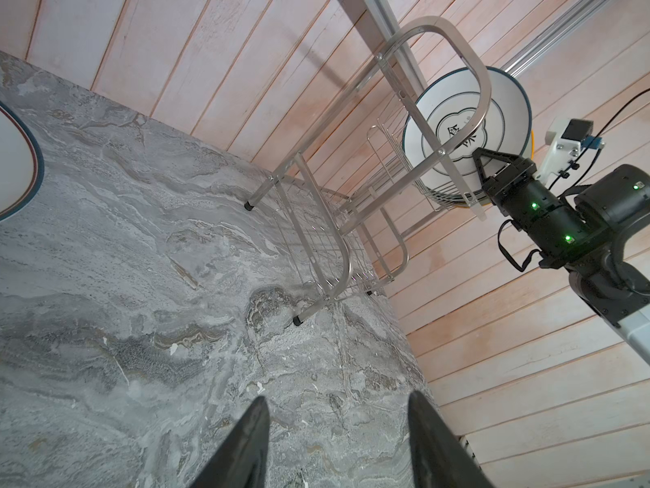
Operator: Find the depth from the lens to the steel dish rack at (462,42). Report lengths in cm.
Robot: 32.4 cm
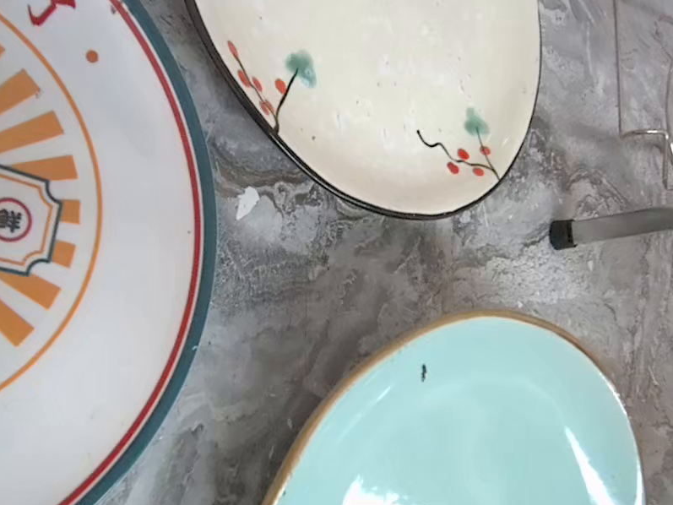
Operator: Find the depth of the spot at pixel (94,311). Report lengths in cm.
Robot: 16.5 cm
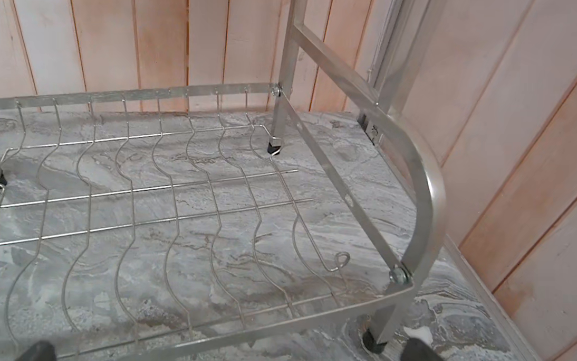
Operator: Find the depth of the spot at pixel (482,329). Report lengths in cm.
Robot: 32.3 cm
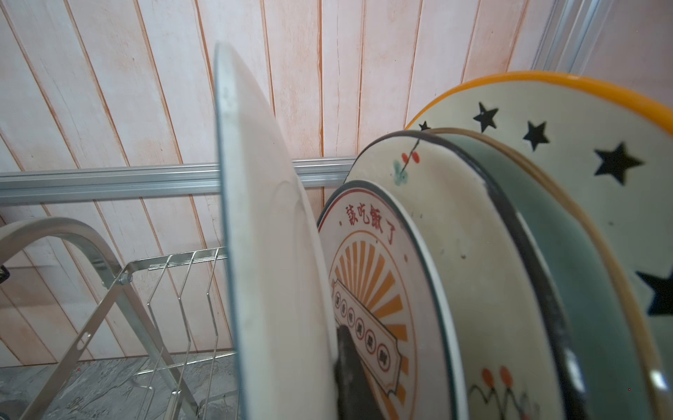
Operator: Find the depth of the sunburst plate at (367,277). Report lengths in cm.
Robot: 14.0 cm
